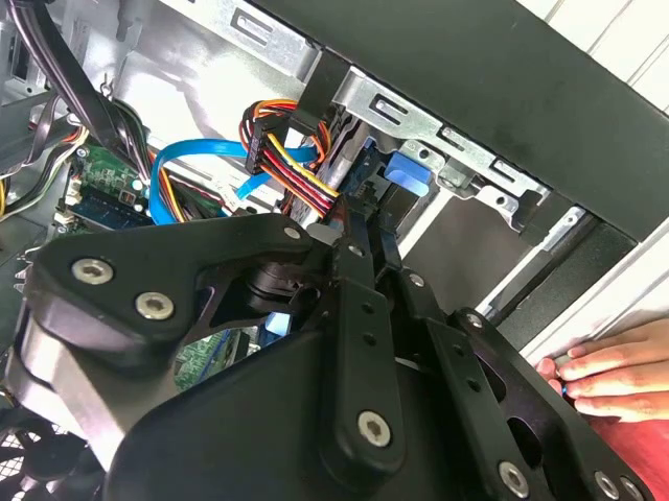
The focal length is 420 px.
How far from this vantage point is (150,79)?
0.941ft

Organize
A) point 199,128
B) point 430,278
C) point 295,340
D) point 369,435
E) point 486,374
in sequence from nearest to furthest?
point 369,435
point 295,340
point 486,374
point 430,278
point 199,128

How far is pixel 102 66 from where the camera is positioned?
22.6 centimetres

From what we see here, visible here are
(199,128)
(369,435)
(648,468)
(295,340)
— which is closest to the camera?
(369,435)

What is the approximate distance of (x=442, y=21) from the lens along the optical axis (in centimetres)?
11.4

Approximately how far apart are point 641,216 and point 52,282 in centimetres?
17.2

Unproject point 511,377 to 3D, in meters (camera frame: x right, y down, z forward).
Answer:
(0.046, 0.034, 0.107)

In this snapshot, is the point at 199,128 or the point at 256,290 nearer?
the point at 256,290

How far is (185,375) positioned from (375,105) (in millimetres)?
372

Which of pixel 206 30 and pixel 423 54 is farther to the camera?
pixel 206 30

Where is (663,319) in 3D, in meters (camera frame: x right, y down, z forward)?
(0.319, 0.070, 0.395)

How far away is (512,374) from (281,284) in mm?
65

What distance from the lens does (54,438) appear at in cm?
33.8

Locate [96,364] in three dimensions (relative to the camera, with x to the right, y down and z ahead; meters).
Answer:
(-0.040, 0.020, 0.069)

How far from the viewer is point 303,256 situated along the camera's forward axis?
0.115 metres

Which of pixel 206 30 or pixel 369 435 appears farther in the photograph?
pixel 206 30

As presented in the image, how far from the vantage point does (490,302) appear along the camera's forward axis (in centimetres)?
17.2

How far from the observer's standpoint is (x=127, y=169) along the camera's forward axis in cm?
30.3

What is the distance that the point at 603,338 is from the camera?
412 mm

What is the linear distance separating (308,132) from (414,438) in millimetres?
96

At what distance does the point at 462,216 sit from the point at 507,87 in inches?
5.66

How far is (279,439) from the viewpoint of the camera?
0.065 meters

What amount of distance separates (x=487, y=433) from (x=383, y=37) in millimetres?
103
